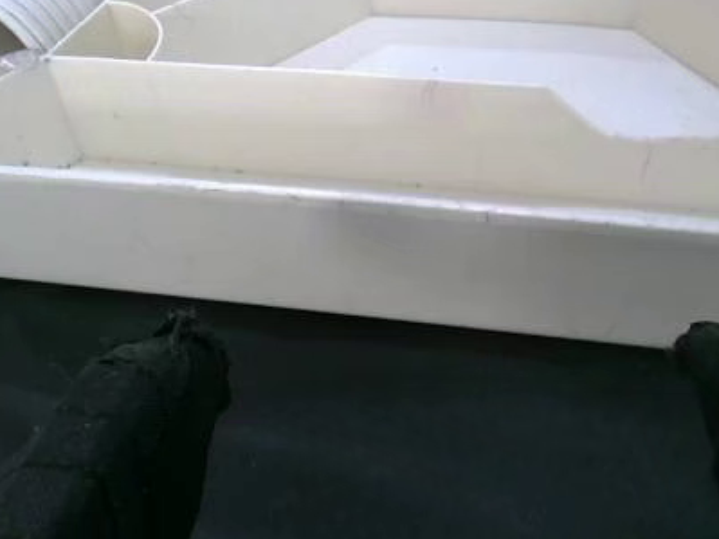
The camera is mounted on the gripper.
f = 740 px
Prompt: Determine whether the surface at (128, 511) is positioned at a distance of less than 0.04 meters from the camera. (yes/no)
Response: no

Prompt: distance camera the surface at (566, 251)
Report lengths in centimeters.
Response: It's roughly 14 centimeters from the lens.

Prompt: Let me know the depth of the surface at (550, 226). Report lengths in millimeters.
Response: About 132 millimeters.

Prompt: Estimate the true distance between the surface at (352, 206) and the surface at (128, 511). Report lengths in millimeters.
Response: I get 80 millimeters.

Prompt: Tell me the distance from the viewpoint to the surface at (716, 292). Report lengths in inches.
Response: Roughly 5 inches from the viewpoint.

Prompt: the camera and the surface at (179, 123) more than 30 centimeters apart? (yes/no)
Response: no

